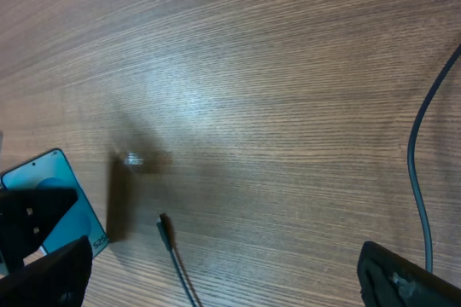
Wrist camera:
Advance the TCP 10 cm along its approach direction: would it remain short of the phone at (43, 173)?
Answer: Yes.
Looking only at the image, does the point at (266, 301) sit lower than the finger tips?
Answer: Yes.
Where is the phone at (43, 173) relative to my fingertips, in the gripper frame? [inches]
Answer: Left by 7.7 in, down by 2.8 in, forward by 7.2 in.
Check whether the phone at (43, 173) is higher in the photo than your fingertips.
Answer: Yes.
